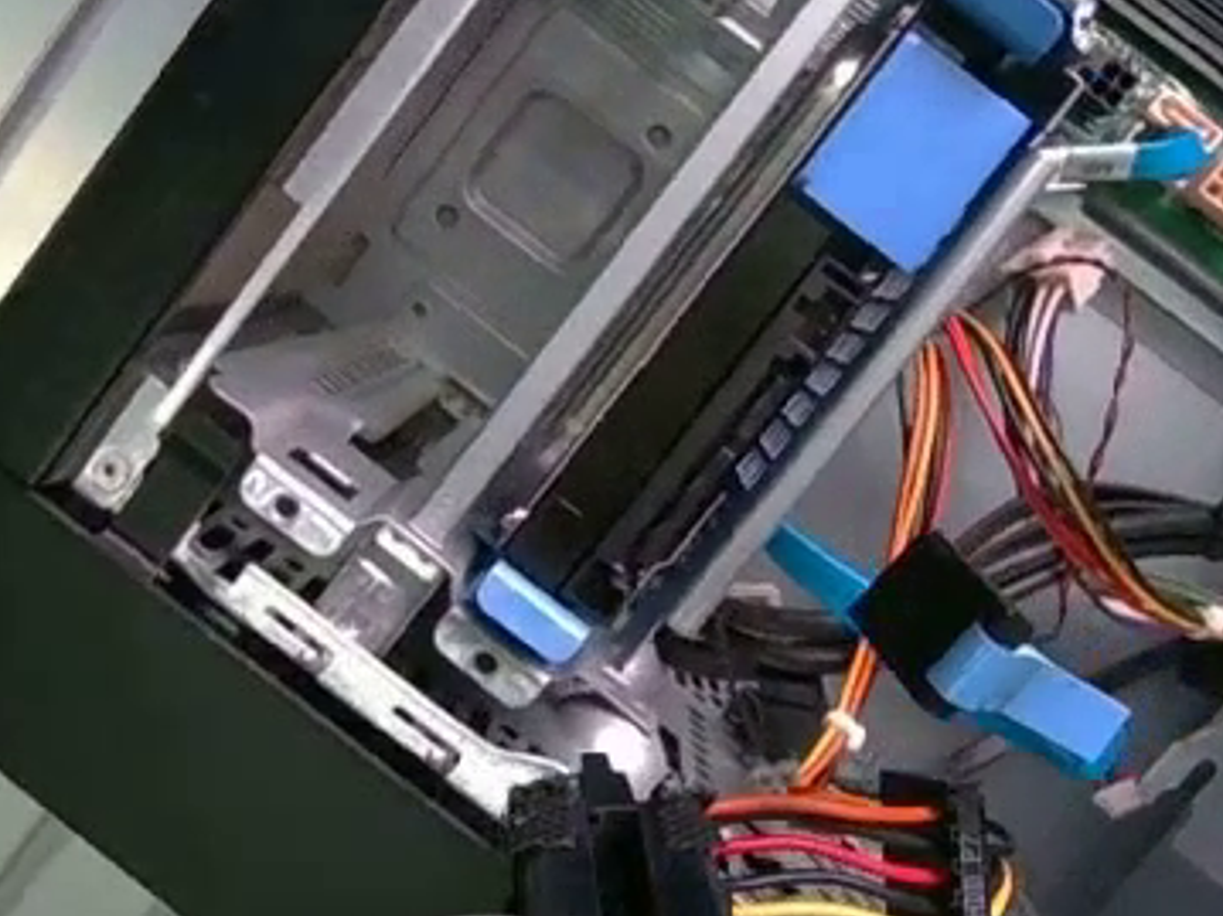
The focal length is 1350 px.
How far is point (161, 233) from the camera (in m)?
0.179
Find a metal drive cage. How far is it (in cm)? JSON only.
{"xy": [550, 216], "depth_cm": 34.9}
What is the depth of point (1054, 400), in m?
0.336
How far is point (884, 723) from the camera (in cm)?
34.2
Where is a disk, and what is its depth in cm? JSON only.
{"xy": [737, 403], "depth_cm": 19.5}
